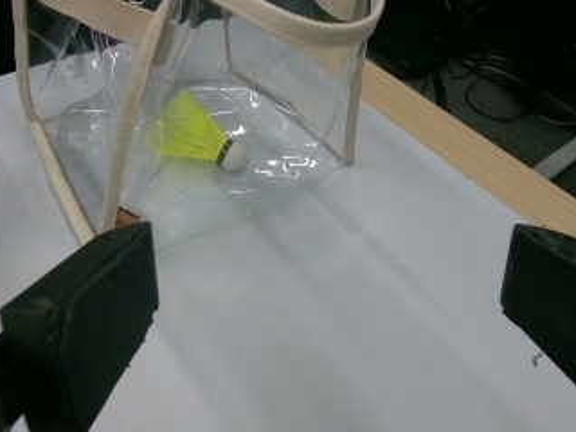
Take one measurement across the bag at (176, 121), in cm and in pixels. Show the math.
True span ≈ 31.9 cm
Endpoints: (29, 121), (355, 121)
Apparent span = 355 − 29 = 326 px
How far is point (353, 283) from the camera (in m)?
0.308
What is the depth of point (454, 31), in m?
1.624
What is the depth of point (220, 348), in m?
0.269
